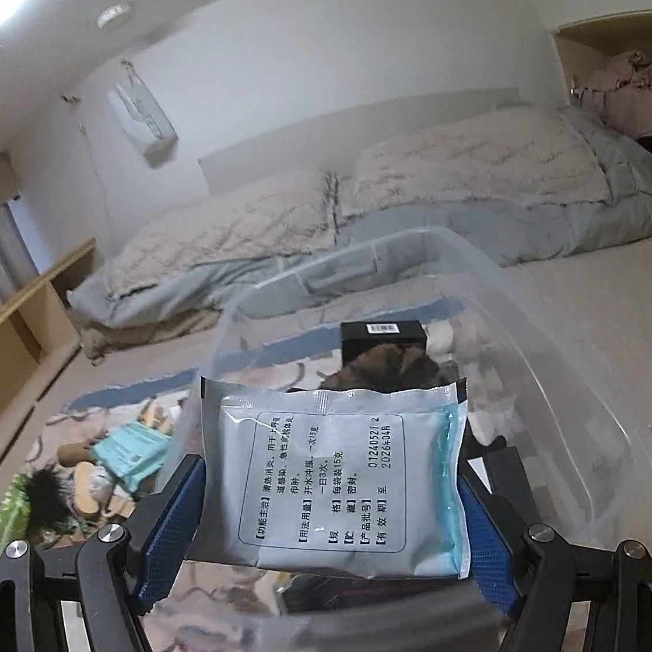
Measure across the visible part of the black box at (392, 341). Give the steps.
True size ≈ 9.7 cm
Opposite edges: (342, 344), (426, 339)
Size in the image = sqrt((426 - 342)^2 + (344 - 339)^2) = 84 px
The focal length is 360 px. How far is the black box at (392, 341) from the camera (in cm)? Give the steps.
Depth = focal length * true size / size in the image = 360 * 9.7 / 84 = 41.6 cm
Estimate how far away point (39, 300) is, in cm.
96.9
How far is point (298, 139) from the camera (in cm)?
101.8
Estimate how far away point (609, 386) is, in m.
0.36
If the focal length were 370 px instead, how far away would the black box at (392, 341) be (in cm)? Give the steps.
Depth = focal length * true size / size in the image = 370 * 9.7 / 84 = 42.7 cm
